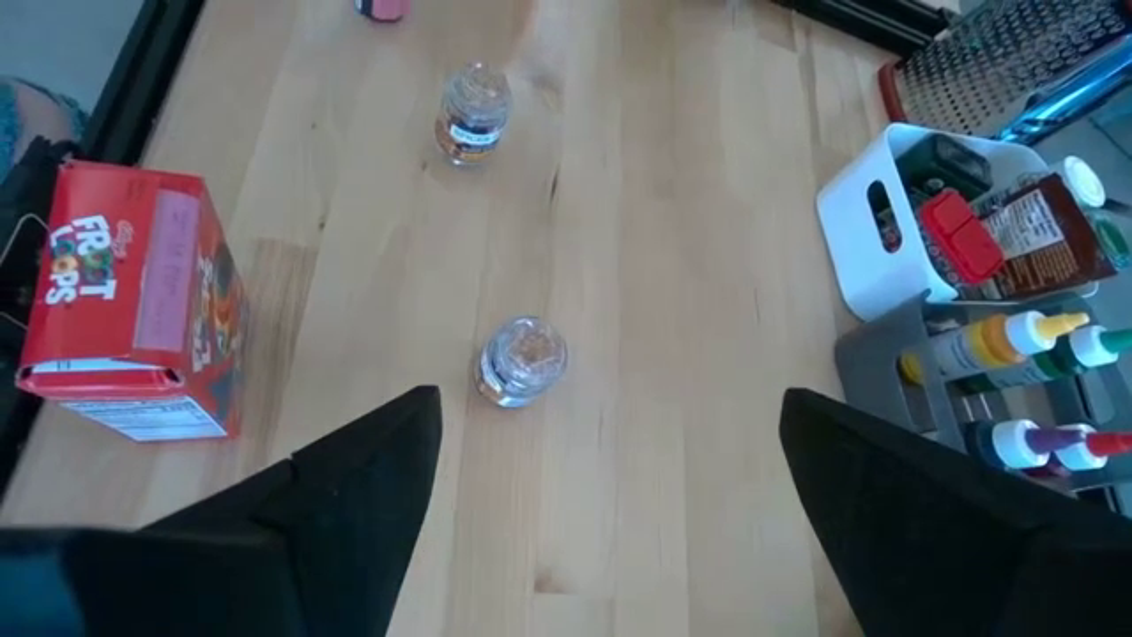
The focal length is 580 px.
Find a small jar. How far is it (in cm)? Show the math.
Position in the image: (478, 91)
Edge pixels: (460, 164), (486, 66)
Size in pixels = √((486 − 460)² + (164 − 66)²) = 101 px
Actual size ≈ 6.2 cm
Depth = focal length × actual size / size in pixels = 580 × 6.2 / 101 = 35.6 cm
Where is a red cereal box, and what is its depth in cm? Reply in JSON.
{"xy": [138, 312], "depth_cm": 17.1}
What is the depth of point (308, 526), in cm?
6.2
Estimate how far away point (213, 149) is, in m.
0.324
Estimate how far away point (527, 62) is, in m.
0.430
